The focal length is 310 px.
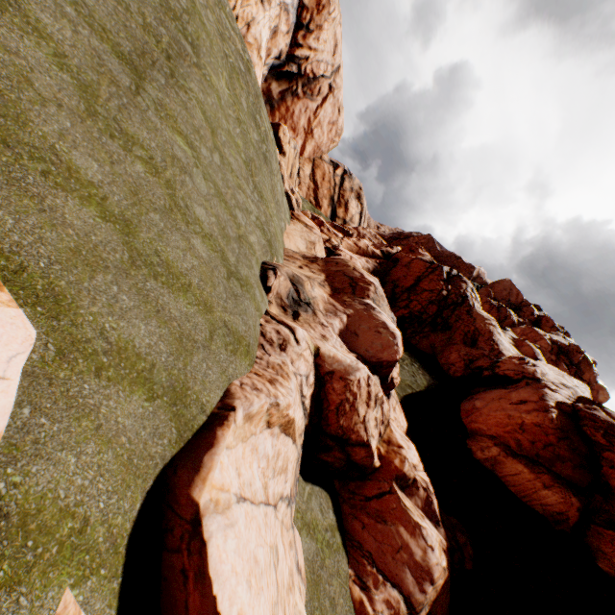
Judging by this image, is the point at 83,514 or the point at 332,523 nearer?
the point at 83,514

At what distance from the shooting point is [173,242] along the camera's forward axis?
372 inches

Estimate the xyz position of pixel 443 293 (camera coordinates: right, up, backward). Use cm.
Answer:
(1723, 177, -3897)

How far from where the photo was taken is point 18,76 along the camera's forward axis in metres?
6.91

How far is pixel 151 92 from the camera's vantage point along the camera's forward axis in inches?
443

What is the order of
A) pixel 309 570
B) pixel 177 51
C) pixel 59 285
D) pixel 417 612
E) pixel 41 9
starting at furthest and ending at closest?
pixel 177 51
pixel 417 612
pixel 309 570
pixel 41 9
pixel 59 285

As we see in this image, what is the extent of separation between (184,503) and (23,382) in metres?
3.57

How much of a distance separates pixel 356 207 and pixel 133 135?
59172mm

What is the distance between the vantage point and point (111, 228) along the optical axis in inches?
297

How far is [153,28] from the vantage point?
41.9 feet

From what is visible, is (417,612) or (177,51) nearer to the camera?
(417,612)

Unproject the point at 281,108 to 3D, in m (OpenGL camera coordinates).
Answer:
(-4.05, 30.54, -47.09)

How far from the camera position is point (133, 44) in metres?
11.3

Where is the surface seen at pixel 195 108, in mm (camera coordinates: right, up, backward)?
(-4980, 8870, -13680)

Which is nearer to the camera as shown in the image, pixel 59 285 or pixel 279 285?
pixel 59 285

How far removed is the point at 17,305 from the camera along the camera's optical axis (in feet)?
17.0

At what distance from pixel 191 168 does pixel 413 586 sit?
19791 millimetres

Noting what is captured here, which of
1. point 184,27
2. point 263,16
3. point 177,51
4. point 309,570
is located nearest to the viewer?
point 309,570

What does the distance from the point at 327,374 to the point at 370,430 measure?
393 centimetres

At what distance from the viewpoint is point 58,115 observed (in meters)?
7.43

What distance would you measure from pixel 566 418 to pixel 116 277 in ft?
98.8

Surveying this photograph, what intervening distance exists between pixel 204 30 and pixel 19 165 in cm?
1650

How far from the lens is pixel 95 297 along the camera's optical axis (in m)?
6.45
